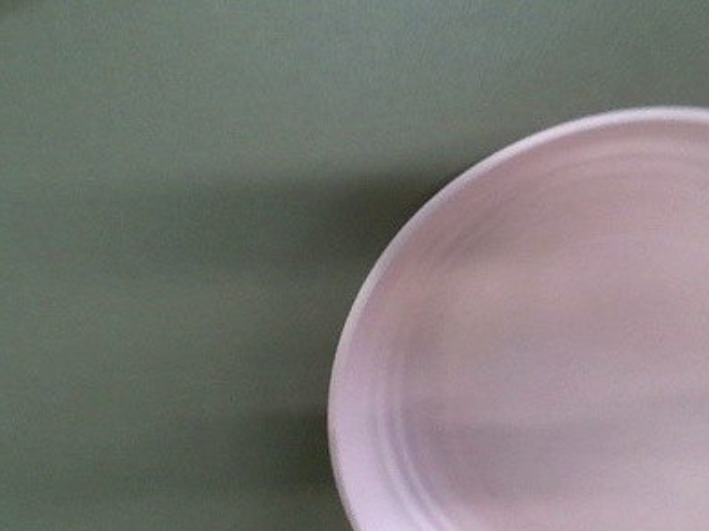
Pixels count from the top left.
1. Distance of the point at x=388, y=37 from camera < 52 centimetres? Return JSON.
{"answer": true}
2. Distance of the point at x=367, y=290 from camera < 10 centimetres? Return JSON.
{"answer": false}
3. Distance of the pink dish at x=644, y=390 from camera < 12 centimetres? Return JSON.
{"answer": false}
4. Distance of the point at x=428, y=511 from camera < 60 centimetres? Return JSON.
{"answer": true}
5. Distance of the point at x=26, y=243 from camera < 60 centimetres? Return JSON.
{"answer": true}
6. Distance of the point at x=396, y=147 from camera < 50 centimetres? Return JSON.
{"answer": true}
